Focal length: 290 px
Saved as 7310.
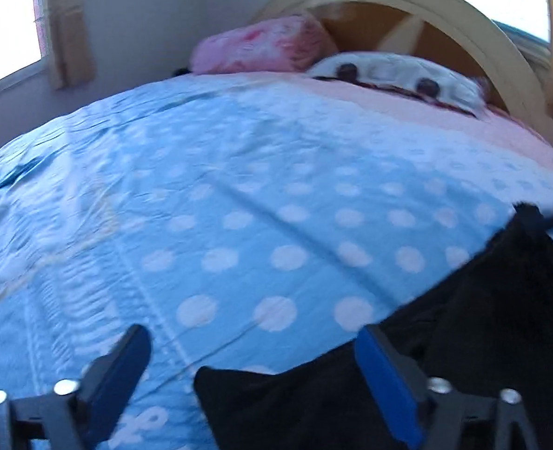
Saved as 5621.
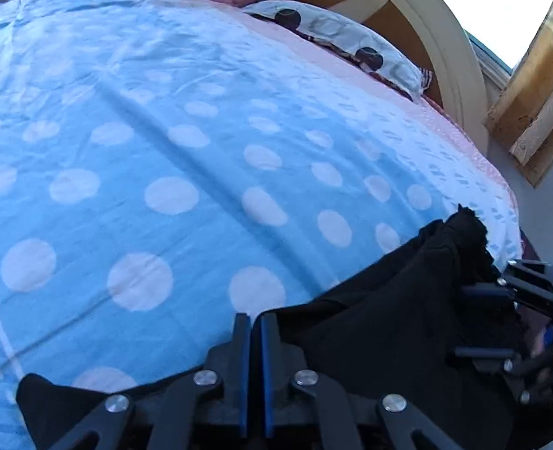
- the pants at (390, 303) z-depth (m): 0.14
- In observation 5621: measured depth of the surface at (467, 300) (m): 0.18
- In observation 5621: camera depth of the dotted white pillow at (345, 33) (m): 0.68
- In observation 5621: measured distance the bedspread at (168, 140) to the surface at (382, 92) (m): 0.55
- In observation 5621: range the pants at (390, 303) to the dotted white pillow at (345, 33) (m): 0.82
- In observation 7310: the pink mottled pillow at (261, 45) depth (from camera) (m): 1.02
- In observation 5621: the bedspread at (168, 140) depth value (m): 0.18
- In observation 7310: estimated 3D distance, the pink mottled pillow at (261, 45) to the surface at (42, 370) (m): 1.24
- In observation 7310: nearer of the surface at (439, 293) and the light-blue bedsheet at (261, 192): surface at (439, 293)
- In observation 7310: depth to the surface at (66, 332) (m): 0.18
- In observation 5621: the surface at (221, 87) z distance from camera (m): 0.27
